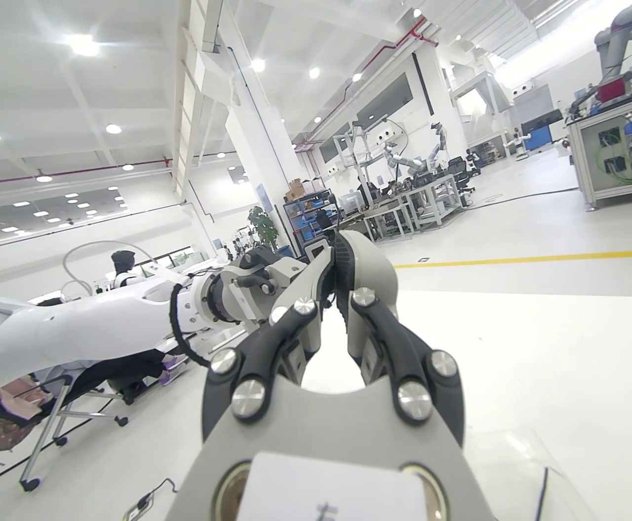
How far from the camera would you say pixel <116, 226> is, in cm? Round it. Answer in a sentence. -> Pixel <116, 226> lies at roughly 605 cm from the camera.
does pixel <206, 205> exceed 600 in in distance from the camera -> No
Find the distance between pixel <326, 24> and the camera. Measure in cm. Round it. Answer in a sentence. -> Measured from the camera, pixel <326, 24> is 501 cm away.
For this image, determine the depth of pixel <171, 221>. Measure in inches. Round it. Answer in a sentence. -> From where the picture was taken, pixel <171, 221> is about 269 in away.
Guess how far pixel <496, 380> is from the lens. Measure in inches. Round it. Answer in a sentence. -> In camera coordinates, pixel <496, 380> has a depth of 14 in.
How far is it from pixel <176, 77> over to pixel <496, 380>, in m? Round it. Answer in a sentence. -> Pixel <176, 77> and pixel <496, 380> sit about 6.97 m from each other.
